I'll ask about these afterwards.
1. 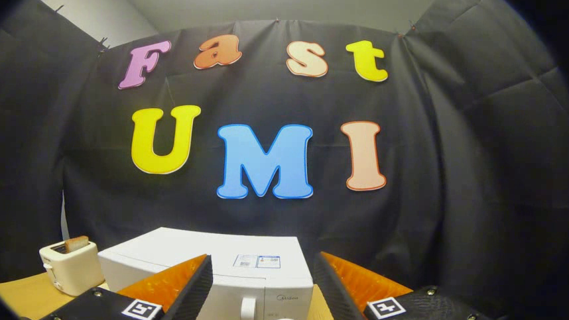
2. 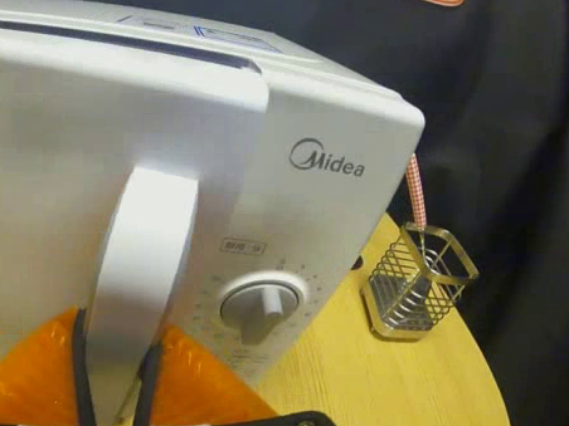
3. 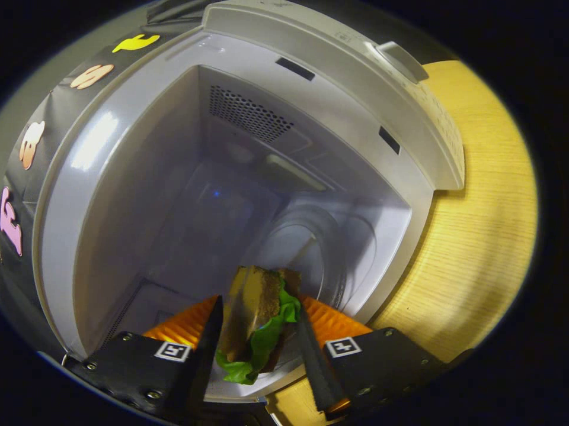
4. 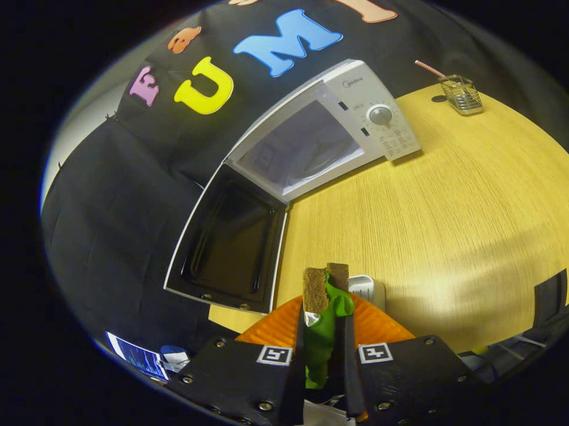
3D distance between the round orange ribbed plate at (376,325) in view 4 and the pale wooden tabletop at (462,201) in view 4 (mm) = 266
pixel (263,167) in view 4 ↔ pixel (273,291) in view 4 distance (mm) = 338
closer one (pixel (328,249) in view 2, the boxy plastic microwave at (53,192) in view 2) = boxy plastic microwave at (53,192) in view 2
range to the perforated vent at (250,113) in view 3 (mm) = 113
